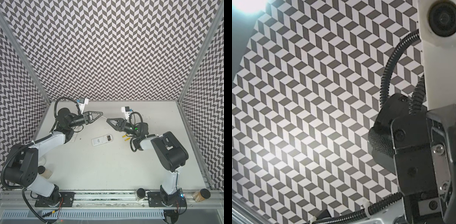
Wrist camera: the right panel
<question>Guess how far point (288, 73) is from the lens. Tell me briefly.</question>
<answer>I'd say 88.1 cm.</answer>
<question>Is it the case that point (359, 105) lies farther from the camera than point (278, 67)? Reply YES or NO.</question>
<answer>NO</answer>
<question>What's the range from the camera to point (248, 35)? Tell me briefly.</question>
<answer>The depth is 93.6 cm.</answer>
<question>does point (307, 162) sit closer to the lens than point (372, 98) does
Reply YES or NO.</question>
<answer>NO</answer>
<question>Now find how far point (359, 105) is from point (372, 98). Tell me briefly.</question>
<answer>I get 3.9 cm.</answer>
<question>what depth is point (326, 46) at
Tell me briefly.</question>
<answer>Maybe 81.1 cm.</answer>
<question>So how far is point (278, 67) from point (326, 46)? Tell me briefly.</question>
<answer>About 15.5 cm, straight-line.</answer>
